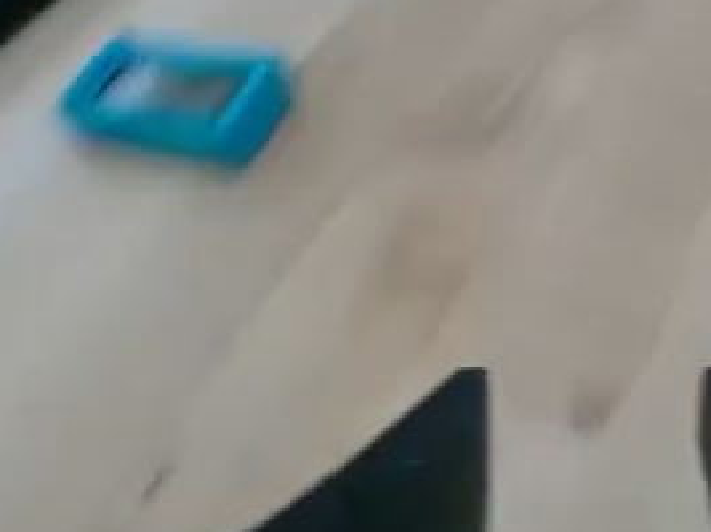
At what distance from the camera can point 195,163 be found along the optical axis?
0.872ft

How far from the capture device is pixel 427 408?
0.305 ft

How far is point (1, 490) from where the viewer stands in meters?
0.213

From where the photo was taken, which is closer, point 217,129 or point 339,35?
point 217,129

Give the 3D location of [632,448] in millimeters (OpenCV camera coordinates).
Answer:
(59, 39, 176)

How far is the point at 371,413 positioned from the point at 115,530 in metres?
0.060

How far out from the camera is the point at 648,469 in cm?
17.2

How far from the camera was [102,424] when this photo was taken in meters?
0.217

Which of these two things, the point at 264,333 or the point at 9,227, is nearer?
the point at 264,333

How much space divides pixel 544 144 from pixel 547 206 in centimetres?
2.3

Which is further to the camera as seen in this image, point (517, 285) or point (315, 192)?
point (315, 192)

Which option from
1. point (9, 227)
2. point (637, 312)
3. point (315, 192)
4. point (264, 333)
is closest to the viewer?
point (637, 312)

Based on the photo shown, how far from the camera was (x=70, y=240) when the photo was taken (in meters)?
0.258

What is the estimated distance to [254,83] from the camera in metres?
0.256

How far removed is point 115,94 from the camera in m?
0.276

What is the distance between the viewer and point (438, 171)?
0.239 meters

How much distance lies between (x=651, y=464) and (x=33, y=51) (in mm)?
257

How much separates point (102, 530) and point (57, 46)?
0.188 metres

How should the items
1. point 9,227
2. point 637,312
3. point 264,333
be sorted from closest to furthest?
point 637,312 → point 264,333 → point 9,227

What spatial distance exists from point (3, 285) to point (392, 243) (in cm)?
10.7

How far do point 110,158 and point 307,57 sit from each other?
2.68 inches

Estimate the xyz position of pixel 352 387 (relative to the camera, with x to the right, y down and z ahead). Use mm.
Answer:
(0, 28, 204)

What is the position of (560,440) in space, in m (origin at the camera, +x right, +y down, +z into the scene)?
(0.044, 0.038, 0.182)
